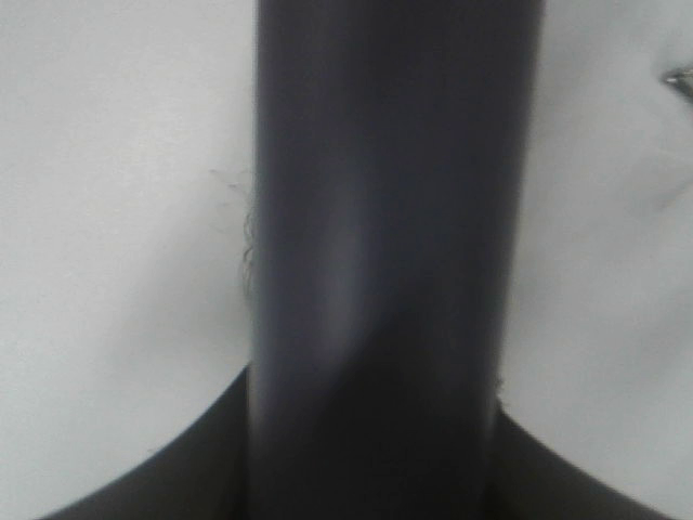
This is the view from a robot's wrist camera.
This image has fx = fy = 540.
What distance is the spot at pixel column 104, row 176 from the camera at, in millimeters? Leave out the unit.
143
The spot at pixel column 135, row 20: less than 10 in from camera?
Yes
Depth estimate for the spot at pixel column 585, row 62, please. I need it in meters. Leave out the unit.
0.150
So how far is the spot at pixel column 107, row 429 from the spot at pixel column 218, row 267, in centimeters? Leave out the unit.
5.8
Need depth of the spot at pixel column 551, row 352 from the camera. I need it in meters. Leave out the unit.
0.170
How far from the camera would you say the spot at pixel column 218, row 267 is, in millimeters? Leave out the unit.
151
